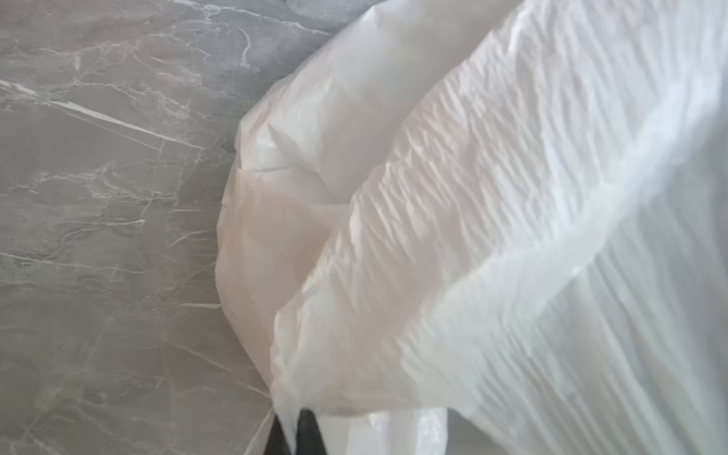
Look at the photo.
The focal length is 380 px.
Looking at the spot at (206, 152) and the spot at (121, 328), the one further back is the spot at (206, 152).
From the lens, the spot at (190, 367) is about 0.24 meters away.
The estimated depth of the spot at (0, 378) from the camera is 0.21 meters.
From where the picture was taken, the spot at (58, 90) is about 0.27 meters away.
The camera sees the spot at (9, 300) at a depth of 0.22 meters.
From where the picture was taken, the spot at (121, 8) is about 0.31 meters away.
